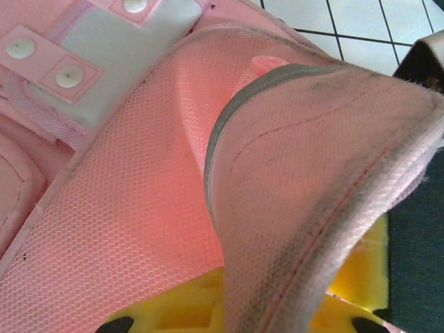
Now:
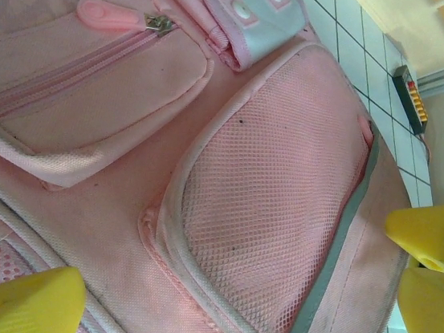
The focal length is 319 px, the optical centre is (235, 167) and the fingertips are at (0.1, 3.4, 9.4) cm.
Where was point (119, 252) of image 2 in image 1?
out of view
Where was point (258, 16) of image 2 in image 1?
[101, 64]
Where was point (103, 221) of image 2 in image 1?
out of view
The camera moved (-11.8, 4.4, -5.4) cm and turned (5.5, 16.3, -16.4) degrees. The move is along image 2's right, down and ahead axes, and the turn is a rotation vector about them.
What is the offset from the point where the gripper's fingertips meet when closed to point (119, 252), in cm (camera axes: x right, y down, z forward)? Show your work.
In image 1: out of view, so can't triangulate
Depth ≈ 13.1 cm
Right of the camera = (x - centre x) * depth / focal length = (119 - 235) * 13.1 / 319 = -4.8 cm
Down from the camera = (y - centre y) * depth / focal length = (252 - 167) * 13.1 / 319 = 3.5 cm
From the fingertips = (right, down, depth) - fingertips = (-4.8, 3.5, 13.1) - (0.1, 3.4, 9.4) = (-4.9, 0.1, 3.7) cm
If I closed now, would that point be between the fingertips? no
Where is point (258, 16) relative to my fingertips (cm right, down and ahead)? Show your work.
In image 1: (101, 64)
Lens distortion: small
With the camera's turn undone = (101, 64) rotated by (-5.5, -16.3, 16.4) degrees = (23, 31)
Parallax in x = 23 - 258 = -235 px
Pixels from centre = 23 - 235 = -212 px
Depth = (focal length * move right - pixels from centre * move ahead) / parallax = (319 * (-11.8) - (-212) * (-5.4)) / (-235) = (-3764.2 - 1144.8) / (-235) = -4909 / (-235) = 20.9 cm
Right of the camera = (x - centre x) * depth / focal length = (258 - 235) * 20.9 / 319 = 1.5 cm
Down from the camera = (y - centre y) * depth / focal length = (16 - 167) * 20.9 / 319 = -9.9 cm
From the fingertips = (right, down, depth) - fingertips = (1.5, -9.9, 20.9) - (0.1, 3.4, 9.4) = (1.4, -13.3, 11.5) cm
If I closed now, would that point be between the fingertips? no
